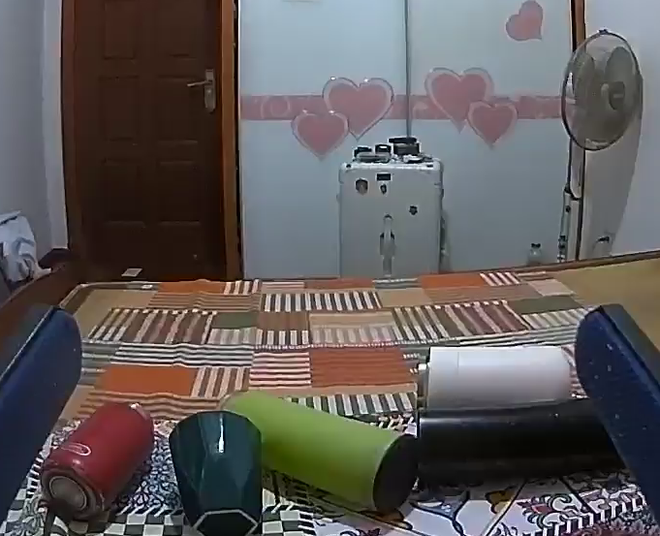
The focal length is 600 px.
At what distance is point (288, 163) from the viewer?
238.8cm

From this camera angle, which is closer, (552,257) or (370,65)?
(370,65)

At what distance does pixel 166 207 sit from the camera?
115.69 inches

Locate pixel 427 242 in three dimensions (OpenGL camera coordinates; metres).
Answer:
(0.347, 0.085, -2.107)

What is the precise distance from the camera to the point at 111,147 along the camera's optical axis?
2845mm

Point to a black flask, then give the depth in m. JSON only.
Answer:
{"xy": [507, 443], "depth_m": 0.446}

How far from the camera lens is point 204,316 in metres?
1.38

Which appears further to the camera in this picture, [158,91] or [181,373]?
[158,91]

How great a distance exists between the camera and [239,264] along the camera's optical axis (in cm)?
247.1

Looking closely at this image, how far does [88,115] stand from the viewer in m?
2.79

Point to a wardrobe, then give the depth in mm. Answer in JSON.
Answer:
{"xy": [395, 0], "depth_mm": 2243}

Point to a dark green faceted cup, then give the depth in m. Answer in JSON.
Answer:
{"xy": [219, 472], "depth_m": 0.406}

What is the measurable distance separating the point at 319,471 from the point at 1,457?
1.258 ft

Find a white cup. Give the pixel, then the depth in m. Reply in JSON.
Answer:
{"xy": [497, 375], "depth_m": 0.512}

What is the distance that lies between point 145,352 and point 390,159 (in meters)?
1.25

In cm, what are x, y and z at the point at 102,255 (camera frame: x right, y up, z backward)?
(-118.9, 3.1, -297.9)

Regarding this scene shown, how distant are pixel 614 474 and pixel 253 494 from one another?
294 millimetres

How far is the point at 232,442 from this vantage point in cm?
43.1

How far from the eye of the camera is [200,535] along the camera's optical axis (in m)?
0.41

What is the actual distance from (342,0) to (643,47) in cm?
122.4

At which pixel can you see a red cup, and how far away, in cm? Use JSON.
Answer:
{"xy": [96, 457], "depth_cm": 41.9}

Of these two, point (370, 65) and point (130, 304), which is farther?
point (370, 65)

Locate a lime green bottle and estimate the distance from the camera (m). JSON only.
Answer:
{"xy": [324, 448], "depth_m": 0.450}
